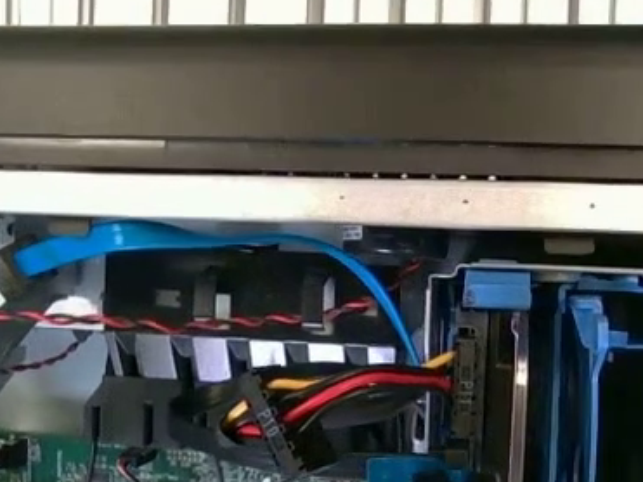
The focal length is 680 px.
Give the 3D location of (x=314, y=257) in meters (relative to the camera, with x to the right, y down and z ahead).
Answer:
(-0.002, 0.006, 0.230)

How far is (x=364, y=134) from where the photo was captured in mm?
159

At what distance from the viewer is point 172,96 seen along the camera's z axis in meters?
0.17

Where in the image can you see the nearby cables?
(354, 396)

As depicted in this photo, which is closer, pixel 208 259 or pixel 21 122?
pixel 21 122

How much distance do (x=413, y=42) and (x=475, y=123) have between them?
24 mm

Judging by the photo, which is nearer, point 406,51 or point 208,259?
point 406,51

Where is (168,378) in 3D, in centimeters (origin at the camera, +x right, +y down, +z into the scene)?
(-5.5, 5.0, 25.0)

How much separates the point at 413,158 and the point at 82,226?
3.43 inches

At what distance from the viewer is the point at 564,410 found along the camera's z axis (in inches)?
7.71

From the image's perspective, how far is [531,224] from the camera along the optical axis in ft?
0.49

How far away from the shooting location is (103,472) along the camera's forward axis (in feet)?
1.11

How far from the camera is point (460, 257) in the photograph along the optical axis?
0.18 metres

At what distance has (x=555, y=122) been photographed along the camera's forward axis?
14.9 centimetres

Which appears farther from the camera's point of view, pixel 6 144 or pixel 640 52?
pixel 6 144

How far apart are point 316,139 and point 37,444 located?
265 mm

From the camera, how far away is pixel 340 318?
0.23 metres
